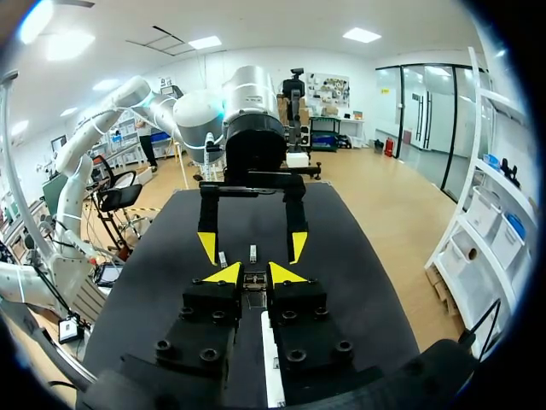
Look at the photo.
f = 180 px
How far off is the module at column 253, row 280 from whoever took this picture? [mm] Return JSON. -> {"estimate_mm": 107}
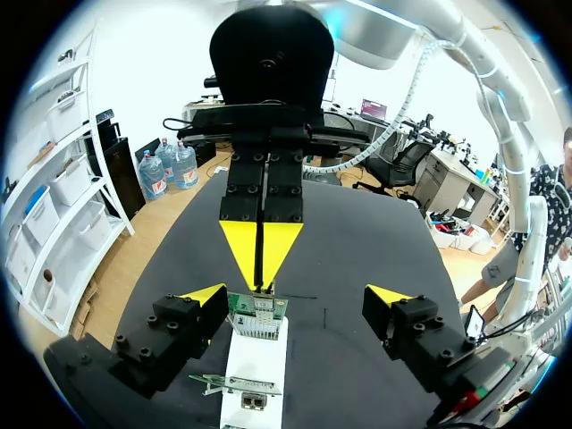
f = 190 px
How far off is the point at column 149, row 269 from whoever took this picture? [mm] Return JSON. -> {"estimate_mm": 276}
